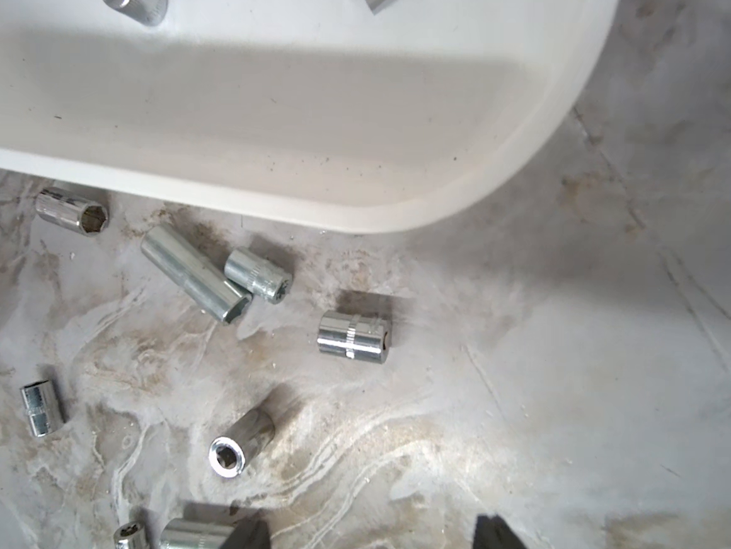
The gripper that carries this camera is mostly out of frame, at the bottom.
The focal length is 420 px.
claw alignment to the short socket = left by 1 cm; up by 0 cm
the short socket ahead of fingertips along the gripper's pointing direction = 8 cm
